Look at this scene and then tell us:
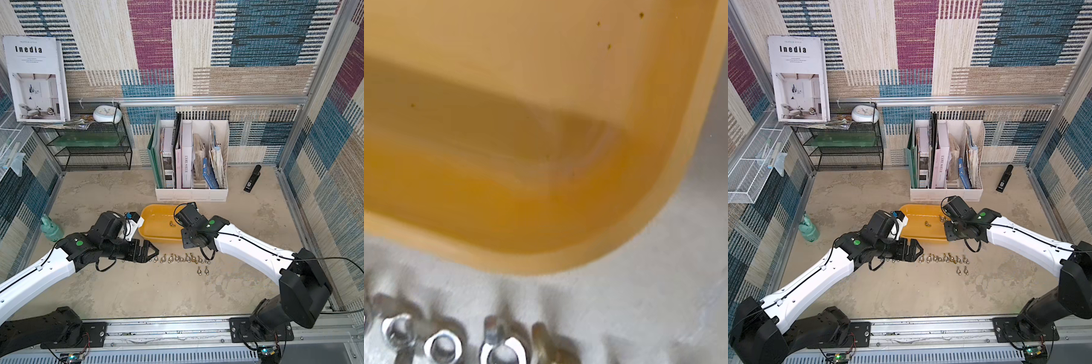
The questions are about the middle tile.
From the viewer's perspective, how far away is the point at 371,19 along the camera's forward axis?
0.206 metres

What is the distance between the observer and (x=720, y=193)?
0.205 m

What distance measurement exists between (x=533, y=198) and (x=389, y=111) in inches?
2.72

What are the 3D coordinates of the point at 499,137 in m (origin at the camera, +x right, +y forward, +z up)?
(-0.019, 0.206, 0.018)

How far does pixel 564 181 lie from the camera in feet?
0.670

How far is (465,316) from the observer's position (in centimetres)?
21.9

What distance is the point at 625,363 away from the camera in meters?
0.215

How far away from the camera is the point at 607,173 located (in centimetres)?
19.9

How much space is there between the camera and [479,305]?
21.8 centimetres

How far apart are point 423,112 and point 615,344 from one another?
0.390ft

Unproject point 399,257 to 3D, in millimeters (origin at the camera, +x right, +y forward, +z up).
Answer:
(-62, 218, -28)

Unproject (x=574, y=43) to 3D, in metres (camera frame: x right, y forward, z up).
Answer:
(0.012, 0.201, 0.053)

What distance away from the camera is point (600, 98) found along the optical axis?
0.202 meters

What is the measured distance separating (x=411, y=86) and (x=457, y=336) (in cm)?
9.8

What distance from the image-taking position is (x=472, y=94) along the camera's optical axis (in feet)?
0.675
